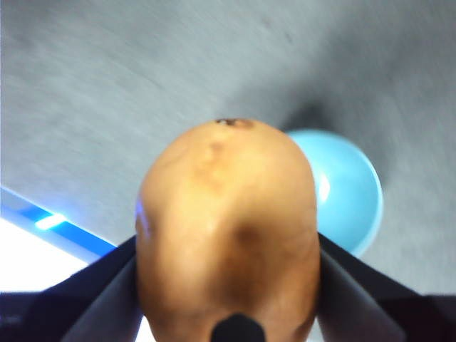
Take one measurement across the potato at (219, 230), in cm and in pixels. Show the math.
Real span ≈ 5.1 cm
Opposite edges: (137, 230), (316, 230)
Span in pixels = 316 - 137 = 179 px
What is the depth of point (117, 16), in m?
0.29
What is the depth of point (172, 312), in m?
0.08
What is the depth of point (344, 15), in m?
0.29
